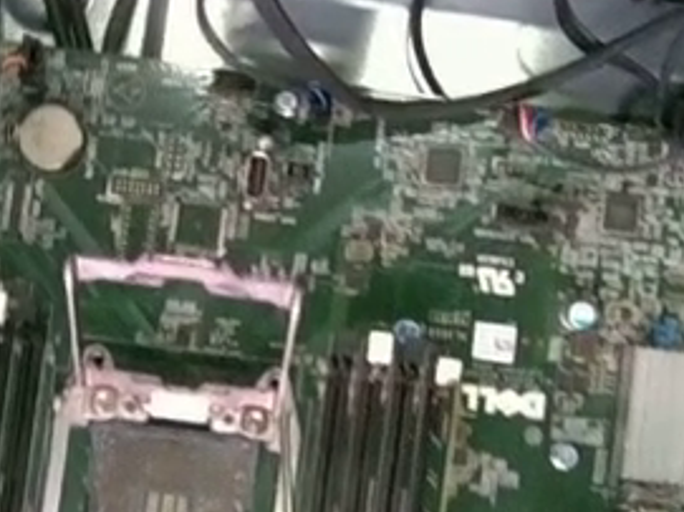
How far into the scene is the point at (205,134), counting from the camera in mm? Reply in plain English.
From where the picture was taken, the point at (205,134) is about 318 mm away.
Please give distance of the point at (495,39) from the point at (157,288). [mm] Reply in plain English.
The point at (157,288) lies at a distance from the point at (495,39) of about 140 mm.
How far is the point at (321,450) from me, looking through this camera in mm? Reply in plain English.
The estimated depth of the point at (321,450) from the camera is 305 mm.
